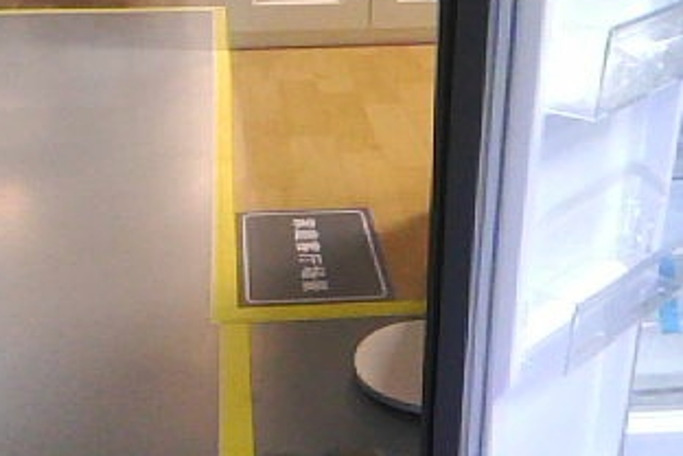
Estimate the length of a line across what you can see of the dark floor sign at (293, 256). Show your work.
Actual size ≈ 28.7 cm
Edges: (242, 258), (380, 253)
Size in the image = √((380 - 242)² + (258 - 253)²) = 138 px
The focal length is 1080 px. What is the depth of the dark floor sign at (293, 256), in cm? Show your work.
Distance from the camera = focal length · actual size / size in the image = 1080 · 28.7 / 138 = 224.6 cm
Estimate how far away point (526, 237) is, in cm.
103.0
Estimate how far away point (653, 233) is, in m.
1.255
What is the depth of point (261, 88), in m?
3.289
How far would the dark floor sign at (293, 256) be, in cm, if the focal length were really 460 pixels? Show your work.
Distance from the camera = focal length · actual size / size in the image = 460 · 28.7 / 138 = 95.7 cm
